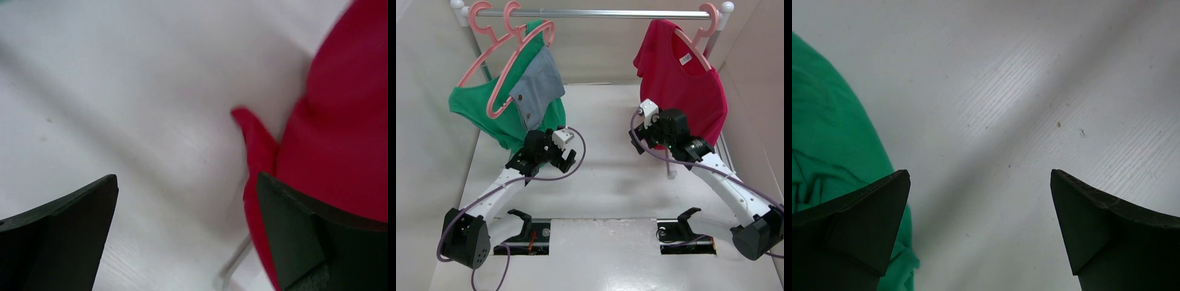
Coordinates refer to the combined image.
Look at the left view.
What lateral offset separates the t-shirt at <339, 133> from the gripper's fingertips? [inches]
6.5in to the right
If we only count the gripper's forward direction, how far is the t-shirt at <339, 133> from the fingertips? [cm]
9.6cm
